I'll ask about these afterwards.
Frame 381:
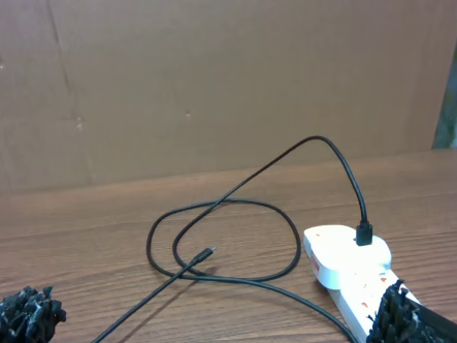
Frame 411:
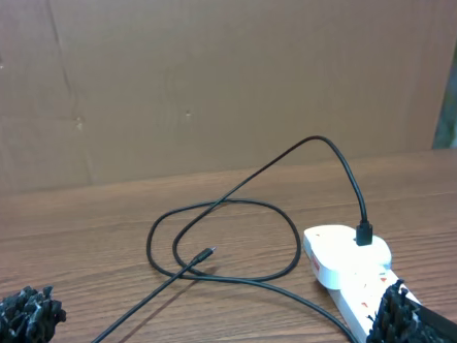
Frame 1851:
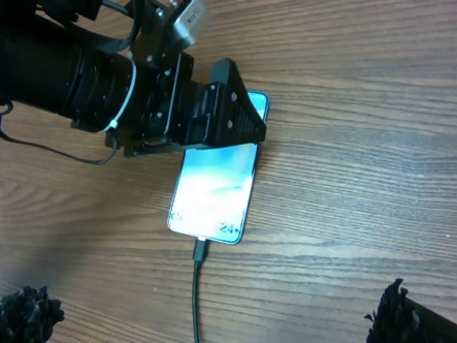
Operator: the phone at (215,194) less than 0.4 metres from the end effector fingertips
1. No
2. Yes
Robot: 2
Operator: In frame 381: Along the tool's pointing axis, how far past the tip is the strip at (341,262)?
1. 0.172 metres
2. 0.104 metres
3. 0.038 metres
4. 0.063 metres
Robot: 1
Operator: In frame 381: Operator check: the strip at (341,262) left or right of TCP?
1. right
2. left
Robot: 1
